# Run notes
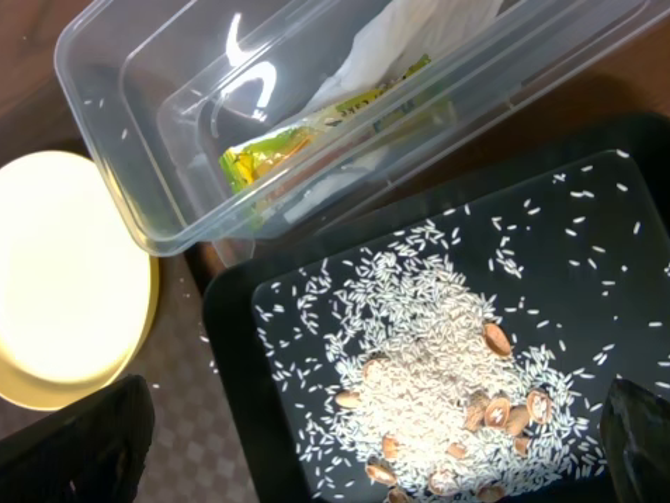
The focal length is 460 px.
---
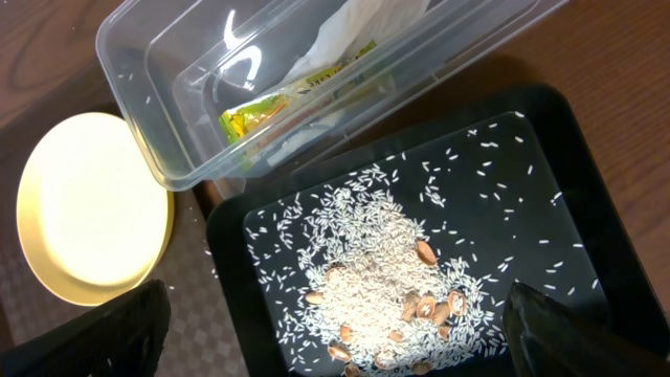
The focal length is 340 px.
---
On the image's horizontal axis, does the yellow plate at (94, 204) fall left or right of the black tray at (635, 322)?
left

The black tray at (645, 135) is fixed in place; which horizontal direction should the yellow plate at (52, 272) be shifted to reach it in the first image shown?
right

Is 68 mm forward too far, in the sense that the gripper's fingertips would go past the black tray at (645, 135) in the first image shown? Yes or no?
no

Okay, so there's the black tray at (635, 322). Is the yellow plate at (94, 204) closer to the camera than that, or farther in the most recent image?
farther

